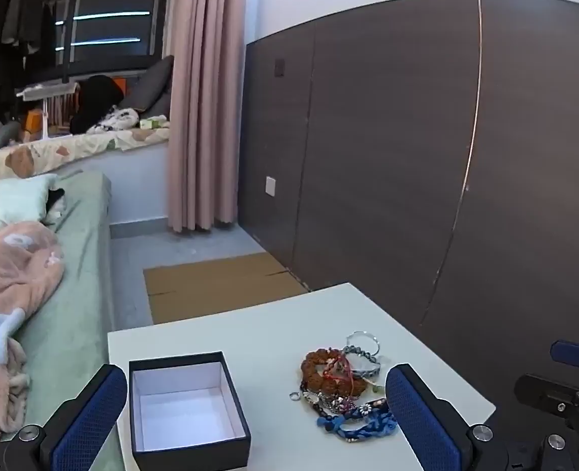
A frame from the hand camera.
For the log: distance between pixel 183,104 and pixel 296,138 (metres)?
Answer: around 0.64 meters
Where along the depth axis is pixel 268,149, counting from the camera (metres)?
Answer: around 1.55 meters
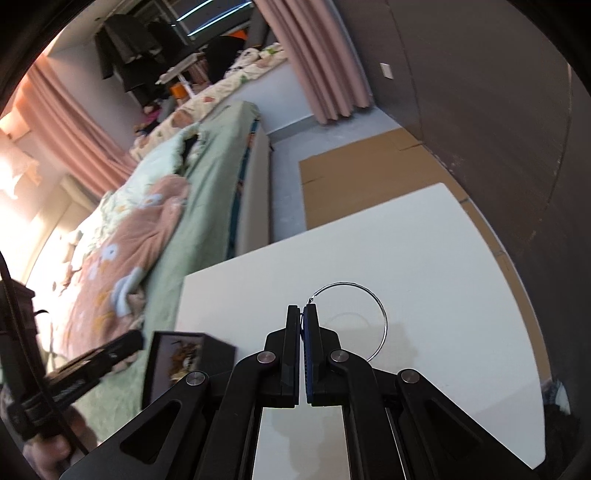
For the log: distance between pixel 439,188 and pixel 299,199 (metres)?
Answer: around 0.87 meters
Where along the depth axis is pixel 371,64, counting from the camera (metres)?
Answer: around 0.95 meters
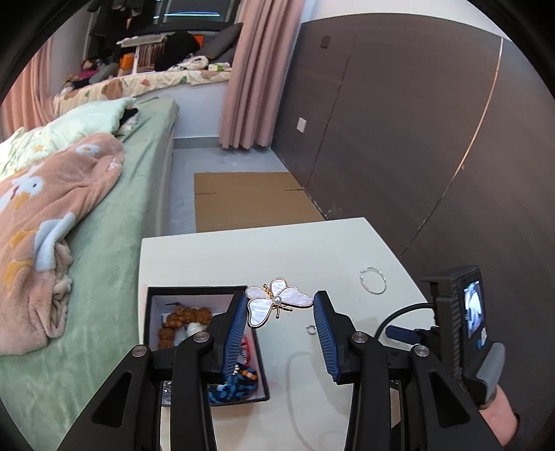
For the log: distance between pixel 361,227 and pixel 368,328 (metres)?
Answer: around 0.22 meters
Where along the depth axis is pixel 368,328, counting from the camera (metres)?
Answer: around 0.26 meters
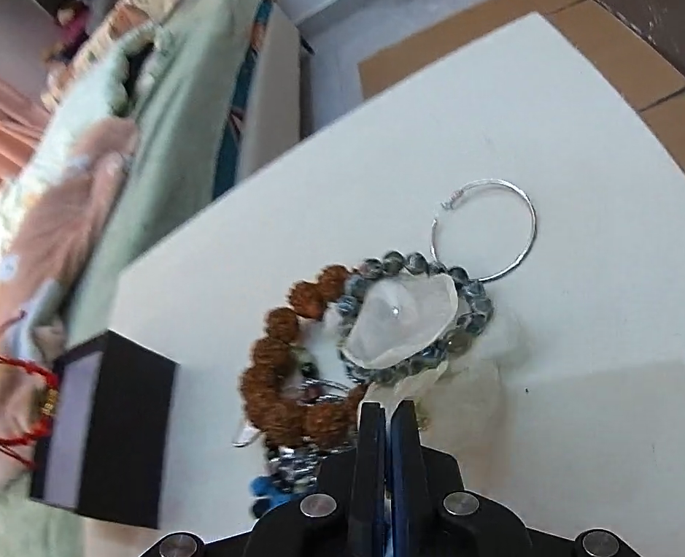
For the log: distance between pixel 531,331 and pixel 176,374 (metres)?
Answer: around 0.23 meters
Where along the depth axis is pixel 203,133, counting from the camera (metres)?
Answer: around 0.69 meters
